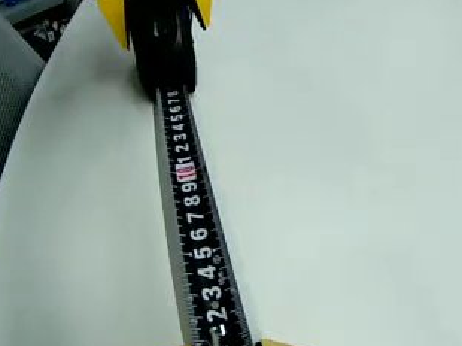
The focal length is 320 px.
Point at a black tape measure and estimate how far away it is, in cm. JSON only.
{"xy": [222, 342], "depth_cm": 11.6}
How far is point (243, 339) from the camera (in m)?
0.116
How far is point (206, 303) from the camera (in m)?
0.126
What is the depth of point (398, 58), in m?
0.276
